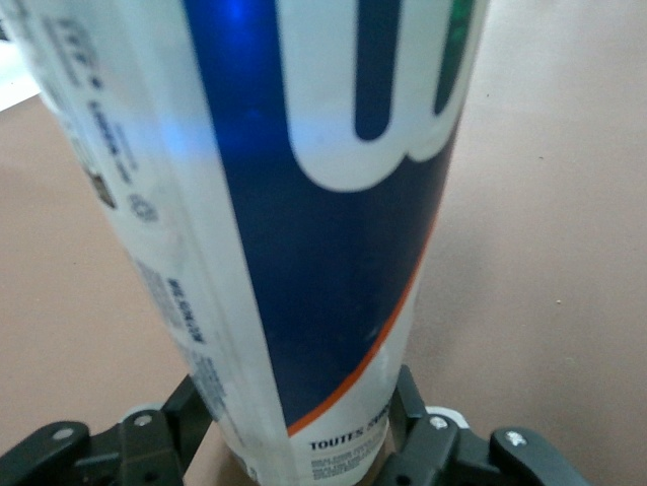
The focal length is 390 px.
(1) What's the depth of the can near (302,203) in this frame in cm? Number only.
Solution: 5.6
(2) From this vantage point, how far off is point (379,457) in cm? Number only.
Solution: 17.5
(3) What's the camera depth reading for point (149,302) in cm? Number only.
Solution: 24.1
